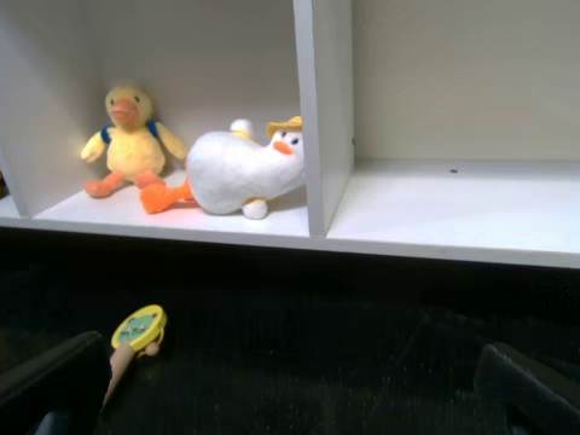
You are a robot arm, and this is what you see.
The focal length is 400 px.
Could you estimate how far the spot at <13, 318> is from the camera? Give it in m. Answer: Close to 0.409 m.
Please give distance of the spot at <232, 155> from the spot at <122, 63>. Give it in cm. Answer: Straight line: 25.8 cm.
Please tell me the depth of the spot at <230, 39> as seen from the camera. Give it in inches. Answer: 17.7 in, roughly.
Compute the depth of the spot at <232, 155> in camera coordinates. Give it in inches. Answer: That's 13.7 in.
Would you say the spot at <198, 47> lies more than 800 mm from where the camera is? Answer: No
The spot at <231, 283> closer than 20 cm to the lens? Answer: No
